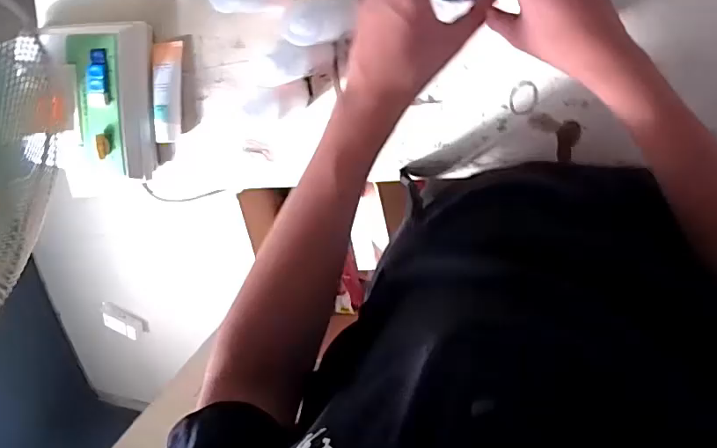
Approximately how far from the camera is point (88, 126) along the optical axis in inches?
25.66

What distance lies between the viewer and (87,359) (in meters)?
2.140

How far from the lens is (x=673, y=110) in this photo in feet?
1.063

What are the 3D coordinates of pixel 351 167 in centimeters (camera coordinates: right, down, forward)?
(-0.5, -4.0, 37.8)

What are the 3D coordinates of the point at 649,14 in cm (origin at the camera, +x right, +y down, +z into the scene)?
(27.7, -20.4, 44.0)

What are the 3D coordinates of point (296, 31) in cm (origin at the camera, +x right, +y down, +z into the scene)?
(-5.8, -17.0, 46.1)

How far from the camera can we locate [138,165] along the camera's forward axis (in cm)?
67.9

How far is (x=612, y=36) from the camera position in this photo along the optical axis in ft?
1.124

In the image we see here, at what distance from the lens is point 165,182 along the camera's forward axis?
43.01 inches

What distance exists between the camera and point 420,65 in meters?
0.379

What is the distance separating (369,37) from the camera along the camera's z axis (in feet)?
1.229

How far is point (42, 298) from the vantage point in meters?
2.048
